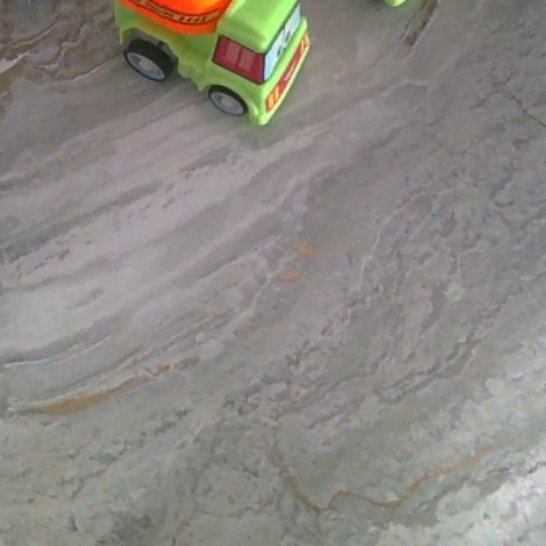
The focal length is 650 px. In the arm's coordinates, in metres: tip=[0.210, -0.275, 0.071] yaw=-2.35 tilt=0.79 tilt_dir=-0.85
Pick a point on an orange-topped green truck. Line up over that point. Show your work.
Orange-topped green truck: pixel (200, 5)
Where the gripper would land: (239, 430)
Offset right in the picture ~ -0.011 m
Offset up in the picture ~ 0.087 m
Picture right, in the arm's axes = (cos(yaw), sin(yaw)) = (cos(-2.35), sin(-2.35)) = (-0.703, -0.711)
Picture up, in the arm's axes = (-sin(yaw), cos(yaw)) = (0.711, -0.703)
Move = offset right * picture right + offset up * picture up = -0.011 * (-0.703, -0.711) + 0.087 * (0.711, -0.703) = (0.070, -0.053) m
Goal = tip + move = (0.210, -0.275) + (0.070, -0.053) = (0.280, -0.328) m
Length of the move = sqrt(0.070**2 + (-0.053)**2) = 0.088 m
Lined up to begin with (within 0.02 m)? 0.088 >= 0.02, so no
